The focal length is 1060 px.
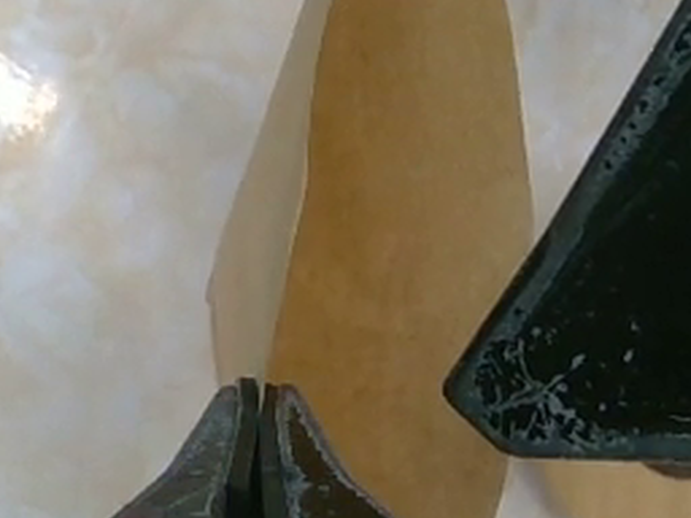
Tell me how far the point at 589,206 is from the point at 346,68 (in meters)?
0.058

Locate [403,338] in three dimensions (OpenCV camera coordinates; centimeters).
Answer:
(0.9, 1.2, 16.6)

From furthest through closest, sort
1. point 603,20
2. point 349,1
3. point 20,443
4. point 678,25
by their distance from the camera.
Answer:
point 603,20 > point 20,443 > point 349,1 > point 678,25

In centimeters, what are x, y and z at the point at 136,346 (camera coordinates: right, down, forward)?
(-6.4, 2.7, 32.1)

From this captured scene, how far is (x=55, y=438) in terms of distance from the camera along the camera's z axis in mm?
314

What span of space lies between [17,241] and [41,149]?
0.028 meters

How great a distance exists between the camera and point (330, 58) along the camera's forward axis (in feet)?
0.506

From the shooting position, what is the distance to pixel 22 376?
309mm

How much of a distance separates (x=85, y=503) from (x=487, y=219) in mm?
195

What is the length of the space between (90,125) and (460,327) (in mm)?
175

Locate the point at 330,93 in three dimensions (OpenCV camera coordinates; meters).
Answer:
(-0.002, -0.024, 0.154)

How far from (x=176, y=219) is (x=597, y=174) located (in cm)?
22.9

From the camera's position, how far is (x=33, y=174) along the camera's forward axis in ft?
1.003

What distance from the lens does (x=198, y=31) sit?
1.049 ft

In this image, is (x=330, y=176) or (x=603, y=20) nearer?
(x=330, y=176)

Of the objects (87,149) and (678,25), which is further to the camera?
(87,149)

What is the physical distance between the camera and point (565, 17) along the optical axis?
1.197 feet

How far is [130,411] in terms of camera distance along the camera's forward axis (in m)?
0.322

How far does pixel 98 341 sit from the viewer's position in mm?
317

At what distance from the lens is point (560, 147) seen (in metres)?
0.369

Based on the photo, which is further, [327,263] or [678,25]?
[327,263]

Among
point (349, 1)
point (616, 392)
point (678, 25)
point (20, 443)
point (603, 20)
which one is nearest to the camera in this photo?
point (678, 25)

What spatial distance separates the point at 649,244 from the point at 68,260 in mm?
234
